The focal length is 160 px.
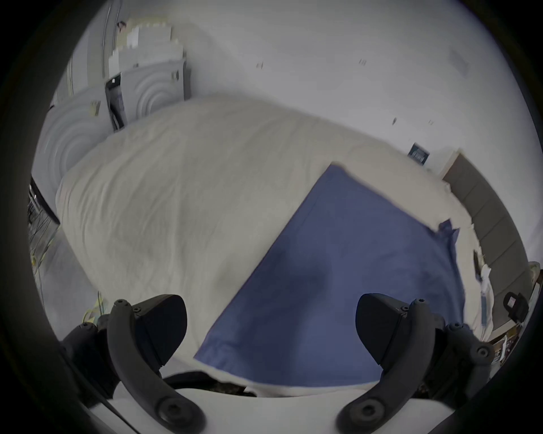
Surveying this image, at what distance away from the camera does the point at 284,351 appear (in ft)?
0.533

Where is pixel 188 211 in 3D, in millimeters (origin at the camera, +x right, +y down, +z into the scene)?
(-156, -11, 274)

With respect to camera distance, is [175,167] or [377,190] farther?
[377,190]

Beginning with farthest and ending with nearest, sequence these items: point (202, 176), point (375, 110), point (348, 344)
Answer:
1. point (375, 110)
2. point (202, 176)
3. point (348, 344)

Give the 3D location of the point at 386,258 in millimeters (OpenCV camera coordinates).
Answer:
(241, 86, 275)

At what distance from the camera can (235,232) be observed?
0.870ft

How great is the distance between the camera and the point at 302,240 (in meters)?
0.276

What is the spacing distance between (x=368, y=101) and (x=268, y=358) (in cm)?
127.3

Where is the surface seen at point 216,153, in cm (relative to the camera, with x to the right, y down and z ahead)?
(-15.1, -17.6, 39.7)

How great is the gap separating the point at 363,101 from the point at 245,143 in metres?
0.914

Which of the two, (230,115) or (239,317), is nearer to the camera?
(239,317)

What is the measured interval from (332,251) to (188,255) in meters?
0.243

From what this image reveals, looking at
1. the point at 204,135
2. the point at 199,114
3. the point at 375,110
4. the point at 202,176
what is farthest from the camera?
the point at 375,110

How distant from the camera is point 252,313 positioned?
190 millimetres

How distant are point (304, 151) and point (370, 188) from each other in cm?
22.8

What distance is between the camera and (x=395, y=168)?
568 millimetres

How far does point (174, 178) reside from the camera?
320 millimetres

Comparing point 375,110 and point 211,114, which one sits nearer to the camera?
point 211,114

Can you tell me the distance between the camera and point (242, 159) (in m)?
0.391

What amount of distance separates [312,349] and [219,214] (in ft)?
0.880

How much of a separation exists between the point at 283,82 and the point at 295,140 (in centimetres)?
71.9

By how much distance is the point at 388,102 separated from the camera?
682mm

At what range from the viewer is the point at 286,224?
0.952 feet
